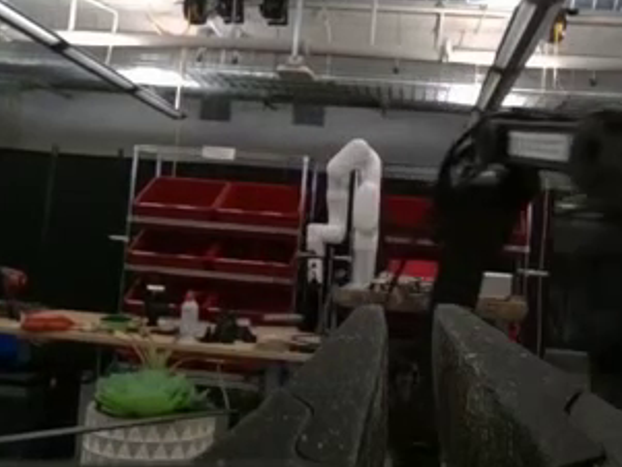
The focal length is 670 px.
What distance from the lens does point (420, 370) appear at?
29.10 inches

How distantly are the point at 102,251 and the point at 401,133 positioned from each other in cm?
231.4

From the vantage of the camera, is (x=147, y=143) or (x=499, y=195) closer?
(x=499, y=195)

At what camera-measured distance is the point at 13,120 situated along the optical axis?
503.7 cm

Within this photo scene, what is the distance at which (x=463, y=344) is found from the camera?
0.087 meters

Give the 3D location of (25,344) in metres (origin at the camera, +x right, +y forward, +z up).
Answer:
(-1.150, 2.801, -0.448)

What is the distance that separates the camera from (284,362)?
8.563 feet

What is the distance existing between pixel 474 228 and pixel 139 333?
91.89 inches

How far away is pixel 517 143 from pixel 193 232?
3.231m

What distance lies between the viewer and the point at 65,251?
12.442 feet

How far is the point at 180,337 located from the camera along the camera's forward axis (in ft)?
9.066

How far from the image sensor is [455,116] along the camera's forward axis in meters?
4.960

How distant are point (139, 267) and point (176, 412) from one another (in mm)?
3065

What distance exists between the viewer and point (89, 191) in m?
3.870

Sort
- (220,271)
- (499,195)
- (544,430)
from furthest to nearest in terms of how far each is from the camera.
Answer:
1. (220,271)
2. (499,195)
3. (544,430)

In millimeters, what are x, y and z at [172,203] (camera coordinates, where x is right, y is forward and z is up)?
(-750, 3735, 165)

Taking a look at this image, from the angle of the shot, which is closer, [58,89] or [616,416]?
[616,416]

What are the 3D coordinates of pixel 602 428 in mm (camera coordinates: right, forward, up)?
(29, 64, -19)

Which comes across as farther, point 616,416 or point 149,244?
point 149,244

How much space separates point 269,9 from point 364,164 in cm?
194.3

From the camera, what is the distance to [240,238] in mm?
3675

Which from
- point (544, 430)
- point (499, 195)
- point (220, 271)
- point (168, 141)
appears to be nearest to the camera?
point (544, 430)

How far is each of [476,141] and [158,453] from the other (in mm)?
427
